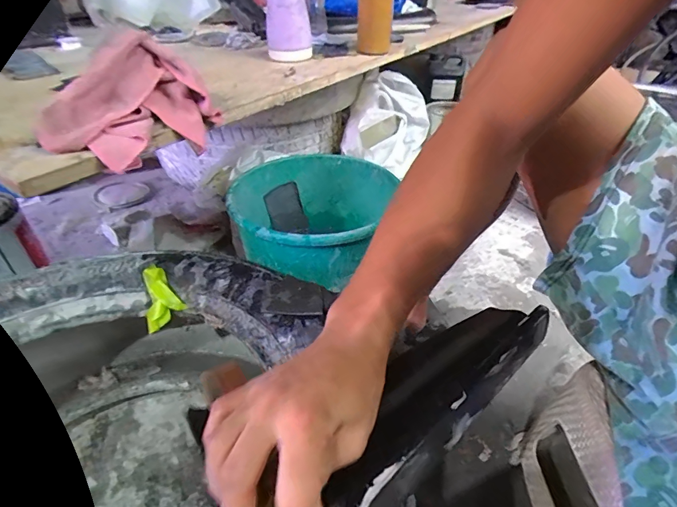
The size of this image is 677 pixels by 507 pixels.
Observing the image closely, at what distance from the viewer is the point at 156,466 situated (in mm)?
529

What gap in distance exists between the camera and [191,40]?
0.908 m

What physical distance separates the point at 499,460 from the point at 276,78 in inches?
26.25

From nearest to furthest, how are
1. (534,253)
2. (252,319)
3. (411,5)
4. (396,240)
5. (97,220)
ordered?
(396,240) < (252,319) < (534,253) < (97,220) < (411,5)

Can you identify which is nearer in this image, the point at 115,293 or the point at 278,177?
the point at 115,293

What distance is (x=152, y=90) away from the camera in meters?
0.479

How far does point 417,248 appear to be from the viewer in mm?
312

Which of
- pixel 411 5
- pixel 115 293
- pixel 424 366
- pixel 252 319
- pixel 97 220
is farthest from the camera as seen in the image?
pixel 411 5

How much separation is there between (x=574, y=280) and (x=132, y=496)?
596 mm

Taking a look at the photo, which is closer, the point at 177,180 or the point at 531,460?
the point at 531,460

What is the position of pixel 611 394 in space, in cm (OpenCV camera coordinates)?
(27.4, 14.2, 39.3)

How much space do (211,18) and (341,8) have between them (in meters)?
0.354

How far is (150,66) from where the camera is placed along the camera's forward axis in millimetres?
488

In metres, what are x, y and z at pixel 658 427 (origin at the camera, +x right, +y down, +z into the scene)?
(0.263, 0.142, 0.321)

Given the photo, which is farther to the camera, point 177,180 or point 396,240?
point 177,180

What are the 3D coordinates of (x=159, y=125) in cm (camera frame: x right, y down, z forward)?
(-21.6, -15.5, 47.2)

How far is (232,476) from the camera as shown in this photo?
0.224 meters

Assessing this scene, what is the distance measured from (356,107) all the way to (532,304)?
2.229 feet

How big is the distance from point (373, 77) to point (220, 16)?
1.462 ft

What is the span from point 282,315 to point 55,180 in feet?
0.895

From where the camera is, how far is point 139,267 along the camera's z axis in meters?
0.514

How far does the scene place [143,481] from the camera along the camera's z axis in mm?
513

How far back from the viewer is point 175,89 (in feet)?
1.616
